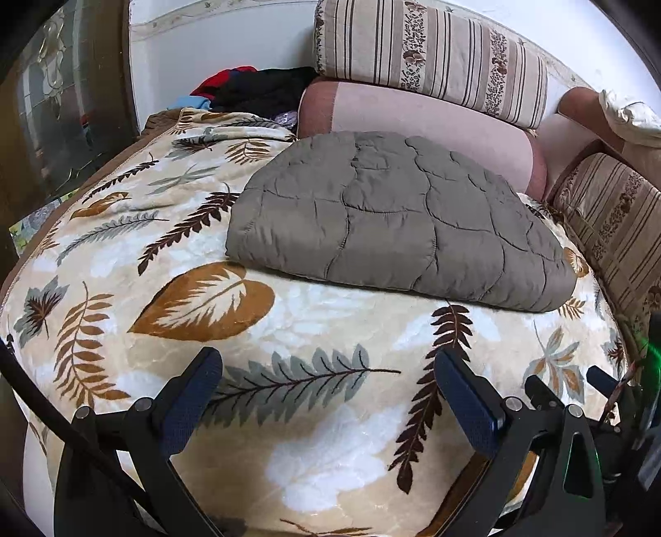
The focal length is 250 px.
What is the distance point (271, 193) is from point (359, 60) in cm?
54.5

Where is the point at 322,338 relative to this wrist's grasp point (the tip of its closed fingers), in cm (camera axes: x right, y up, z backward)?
(-0.7, -2.7, -11.7)

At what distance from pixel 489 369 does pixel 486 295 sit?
9.1 cm

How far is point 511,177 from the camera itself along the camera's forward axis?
0.568 meters

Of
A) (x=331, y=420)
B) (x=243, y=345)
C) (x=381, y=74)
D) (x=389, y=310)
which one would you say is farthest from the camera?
(x=381, y=74)

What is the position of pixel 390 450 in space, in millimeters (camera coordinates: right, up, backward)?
(53, -150, -176)

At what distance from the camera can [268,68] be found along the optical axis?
2.190ft

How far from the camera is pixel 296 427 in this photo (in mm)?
185

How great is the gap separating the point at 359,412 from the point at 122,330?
260 mm

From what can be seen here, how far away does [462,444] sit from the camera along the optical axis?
177 mm

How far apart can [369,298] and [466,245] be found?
5.03 inches

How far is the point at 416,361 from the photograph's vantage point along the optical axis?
23.7 cm

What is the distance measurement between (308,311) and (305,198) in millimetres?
122

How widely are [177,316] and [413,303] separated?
10.63 inches

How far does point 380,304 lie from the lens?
0.287m

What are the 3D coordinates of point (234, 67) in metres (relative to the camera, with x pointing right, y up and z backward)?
(-0.355, 0.781, -0.658)

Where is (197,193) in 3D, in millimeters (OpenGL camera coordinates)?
(-223, 141, -373)

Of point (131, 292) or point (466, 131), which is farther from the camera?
point (466, 131)

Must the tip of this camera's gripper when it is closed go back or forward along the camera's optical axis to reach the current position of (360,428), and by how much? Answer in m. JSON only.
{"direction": "forward", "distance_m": 0.059}

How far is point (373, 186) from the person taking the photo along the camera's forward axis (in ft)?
0.908

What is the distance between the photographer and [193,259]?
29.4 cm

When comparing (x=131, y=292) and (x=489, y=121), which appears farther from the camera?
(x=489, y=121)

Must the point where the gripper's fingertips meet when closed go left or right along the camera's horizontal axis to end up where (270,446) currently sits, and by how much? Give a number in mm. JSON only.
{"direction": "left", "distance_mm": 48}

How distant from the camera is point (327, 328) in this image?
0.844 feet

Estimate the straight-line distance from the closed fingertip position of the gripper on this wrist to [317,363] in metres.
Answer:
0.109

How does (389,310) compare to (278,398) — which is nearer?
(278,398)

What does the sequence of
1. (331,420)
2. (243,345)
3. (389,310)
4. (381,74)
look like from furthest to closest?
1. (381,74)
2. (389,310)
3. (243,345)
4. (331,420)
